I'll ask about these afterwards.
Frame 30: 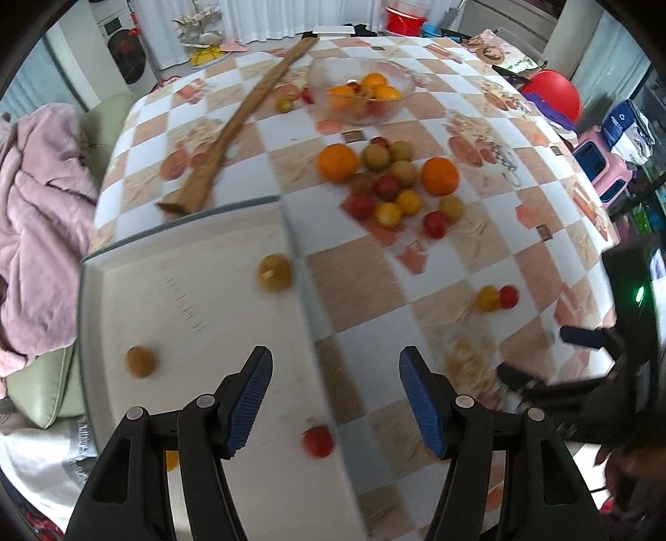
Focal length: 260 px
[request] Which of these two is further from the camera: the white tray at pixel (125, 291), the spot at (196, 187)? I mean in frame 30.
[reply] The spot at (196, 187).
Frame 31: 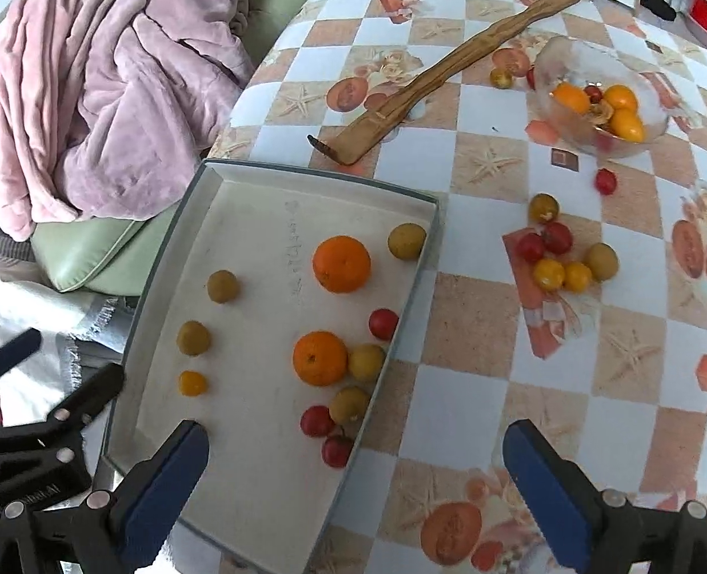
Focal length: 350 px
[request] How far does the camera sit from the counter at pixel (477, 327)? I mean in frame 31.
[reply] 0.230 metres.
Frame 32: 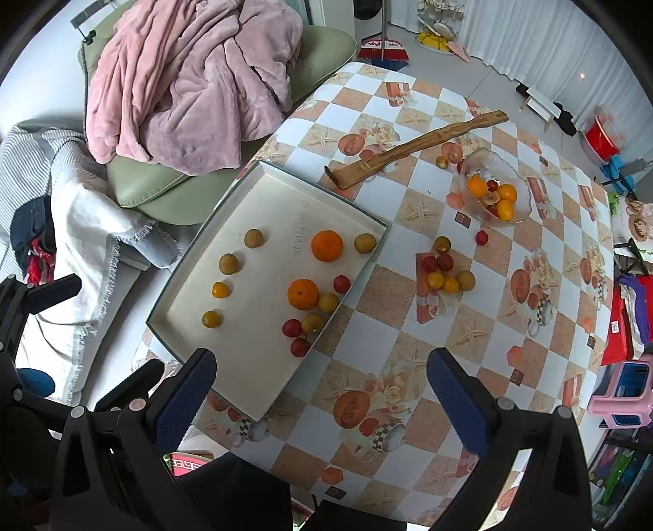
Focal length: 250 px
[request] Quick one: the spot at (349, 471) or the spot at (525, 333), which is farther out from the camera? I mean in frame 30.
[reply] The spot at (525, 333).
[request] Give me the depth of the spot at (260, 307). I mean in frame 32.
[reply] 0.315 metres.
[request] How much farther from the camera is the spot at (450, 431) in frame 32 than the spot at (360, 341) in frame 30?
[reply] 0.067 metres.
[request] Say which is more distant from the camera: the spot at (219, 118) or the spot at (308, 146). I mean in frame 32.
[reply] The spot at (219, 118).
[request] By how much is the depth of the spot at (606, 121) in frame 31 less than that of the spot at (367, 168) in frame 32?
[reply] 0.129 metres.
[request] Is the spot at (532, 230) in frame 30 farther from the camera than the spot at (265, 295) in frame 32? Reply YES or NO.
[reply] NO.
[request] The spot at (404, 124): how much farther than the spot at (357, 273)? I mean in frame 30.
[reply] 0.055 metres.
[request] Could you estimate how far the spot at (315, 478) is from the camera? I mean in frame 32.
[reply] 0.260 metres.
